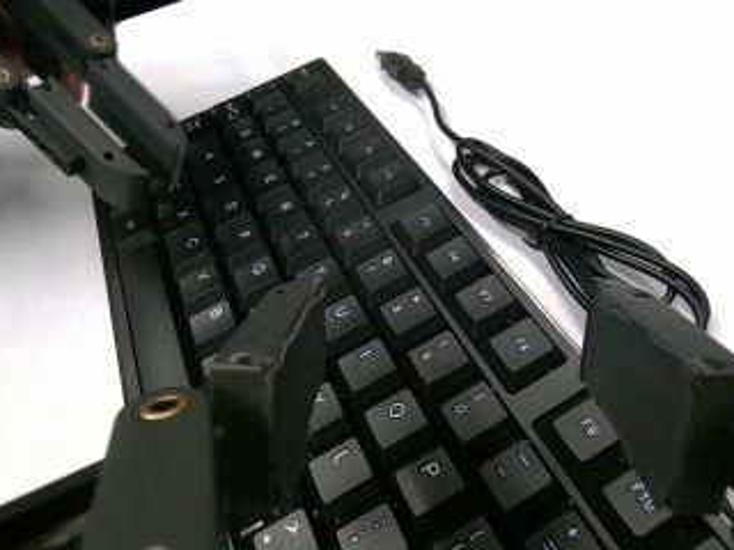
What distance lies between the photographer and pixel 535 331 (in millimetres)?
140

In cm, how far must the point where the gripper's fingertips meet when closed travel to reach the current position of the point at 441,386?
3.7

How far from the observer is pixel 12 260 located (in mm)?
242

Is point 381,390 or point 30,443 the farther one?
point 30,443

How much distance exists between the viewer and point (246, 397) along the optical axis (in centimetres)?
7.0

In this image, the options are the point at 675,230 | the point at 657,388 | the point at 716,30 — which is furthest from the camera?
the point at 716,30

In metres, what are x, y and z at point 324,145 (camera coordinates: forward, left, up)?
(0.217, 0.018, 0.056)

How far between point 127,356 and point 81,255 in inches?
3.26

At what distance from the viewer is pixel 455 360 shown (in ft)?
0.462

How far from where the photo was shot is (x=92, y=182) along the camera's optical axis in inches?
6.77

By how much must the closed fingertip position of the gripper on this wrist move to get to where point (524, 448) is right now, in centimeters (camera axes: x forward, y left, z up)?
(1.1, -2.2, -3.7)

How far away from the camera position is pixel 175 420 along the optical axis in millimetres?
65

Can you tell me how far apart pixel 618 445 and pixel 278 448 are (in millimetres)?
88

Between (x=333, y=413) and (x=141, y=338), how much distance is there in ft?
0.259

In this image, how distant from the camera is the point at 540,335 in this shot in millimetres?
139

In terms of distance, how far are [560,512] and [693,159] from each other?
0.514 ft

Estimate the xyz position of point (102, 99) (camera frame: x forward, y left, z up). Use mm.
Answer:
(179, 91, 61)

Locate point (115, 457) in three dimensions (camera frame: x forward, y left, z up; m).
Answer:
(0.059, 0.029, -0.021)

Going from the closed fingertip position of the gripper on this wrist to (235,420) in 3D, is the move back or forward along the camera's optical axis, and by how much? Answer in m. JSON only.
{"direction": "back", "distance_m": 0.041}

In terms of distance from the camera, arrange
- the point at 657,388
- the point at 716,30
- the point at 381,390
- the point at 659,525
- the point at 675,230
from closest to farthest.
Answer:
the point at 657,388 < the point at 659,525 < the point at 381,390 < the point at 675,230 < the point at 716,30

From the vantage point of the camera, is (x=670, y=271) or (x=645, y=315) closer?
(x=645, y=315)

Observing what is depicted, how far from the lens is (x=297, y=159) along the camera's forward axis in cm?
21.2

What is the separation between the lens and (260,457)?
71mm

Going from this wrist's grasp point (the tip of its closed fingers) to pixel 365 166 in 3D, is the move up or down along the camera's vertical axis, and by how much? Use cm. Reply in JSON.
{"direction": "up", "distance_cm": 5.0}

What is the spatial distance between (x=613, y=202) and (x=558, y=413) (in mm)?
100

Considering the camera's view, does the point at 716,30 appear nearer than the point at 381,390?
No

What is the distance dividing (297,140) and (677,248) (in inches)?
6.21
